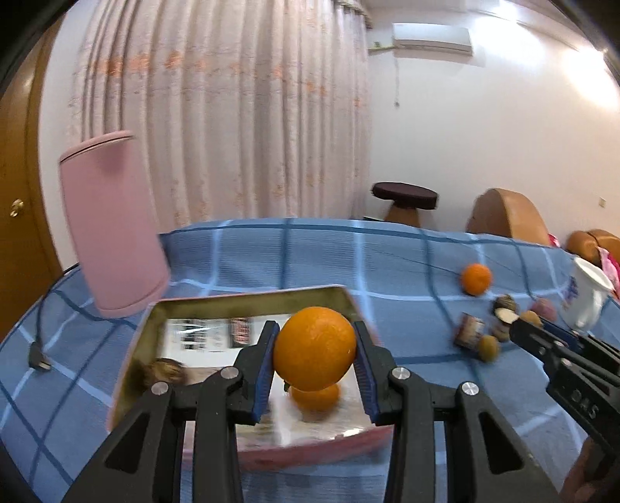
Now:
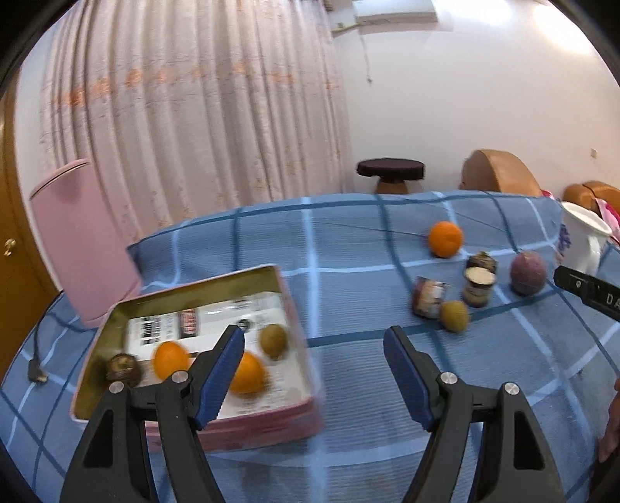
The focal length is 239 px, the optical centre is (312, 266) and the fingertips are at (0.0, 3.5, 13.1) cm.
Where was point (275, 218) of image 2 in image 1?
[326, 236]
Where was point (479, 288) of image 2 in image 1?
[506, 327]
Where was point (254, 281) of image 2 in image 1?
[316, 299]
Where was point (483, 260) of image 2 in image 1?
[508, 302]
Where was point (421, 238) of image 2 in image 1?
[456, 275]
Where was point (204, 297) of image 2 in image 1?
[257, 306]
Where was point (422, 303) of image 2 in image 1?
[465, 336]
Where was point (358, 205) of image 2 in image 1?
[404, 237]
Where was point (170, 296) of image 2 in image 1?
[221, 301]
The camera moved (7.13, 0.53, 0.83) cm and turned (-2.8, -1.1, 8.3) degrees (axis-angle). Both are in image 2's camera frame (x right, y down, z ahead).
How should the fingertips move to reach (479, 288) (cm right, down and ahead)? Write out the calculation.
In image 1: (506, 327)
Lens distortion: too large to triangulate
Estimated depth ≈ 18.7 cm
Right of the camera ≈ 16.0 cm
Down from the camera ≈ 2.1 cm
Offset = (right, down, depth) - fingertips = (16.0, 2.1, 18.7) - (0.0, 3.5, 13.1) = (16.0, -1.4, 5.6) cm
If I closed now, would that point be between the fingertips? no
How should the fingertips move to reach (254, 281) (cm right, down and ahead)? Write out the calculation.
In image 1: (316, 299)
Lens distortion: small
Without the rotation = (316, 299) rotated by (2.8, 1.1, -8.3) degrees = (324, 286)
Shift in x = 324 - 254 = 70 px
Pixels from centre = 324 - 312 = 12 px
Depth = (focal length × move right - pixels from centre × move ahead) / shift = (239 × 7.13 - 12 × 0.83) / 70 = (1704.07 - 9.96) / 70 = 1694.11 / 70 = 24.2 cm
Right of the camera ≈ -6.0 cm
Down from the camera ≈ 1.5 cm
Offset = (right, down, depth) - fingertips = (-6.0, 1.5, 24.2) - (0.0, 3.5, 13.1) = (-6.0, -2.0, 11.1) cm
If I closed now, would that point be between the fingertips? no
